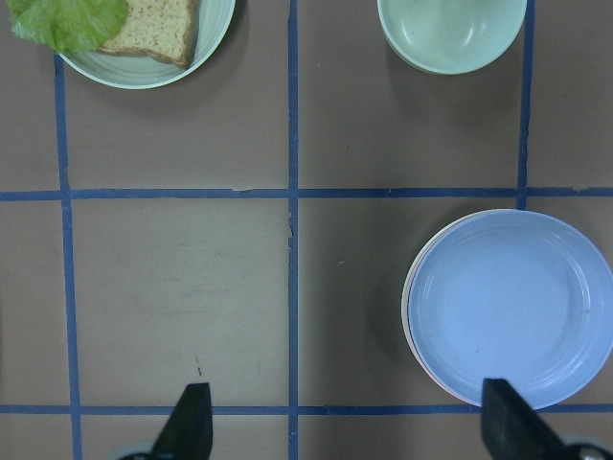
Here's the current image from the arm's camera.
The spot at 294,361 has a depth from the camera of 48.8 cm.
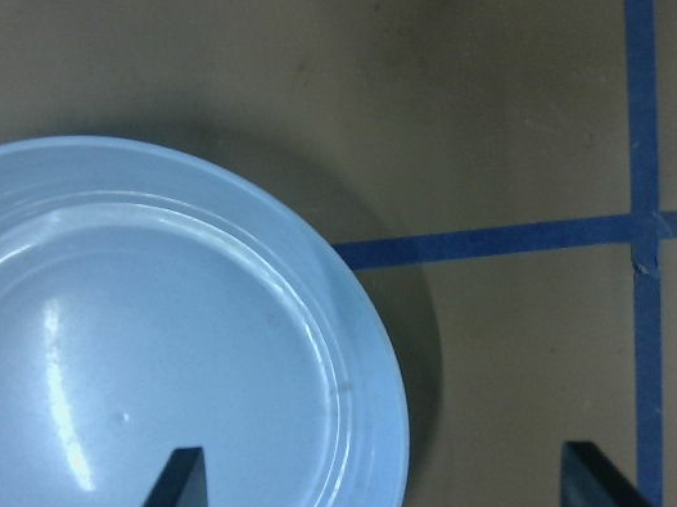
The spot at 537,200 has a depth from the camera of 20.7 cm.
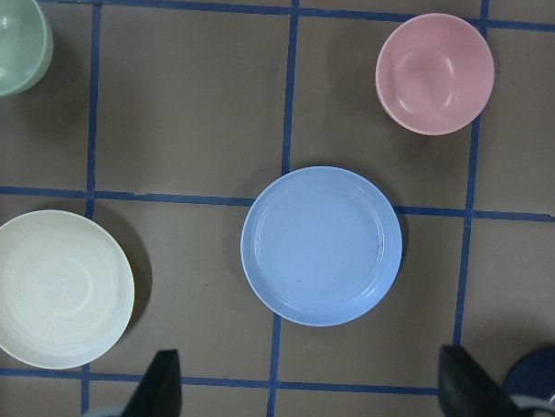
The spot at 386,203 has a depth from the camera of 52.7 cm.
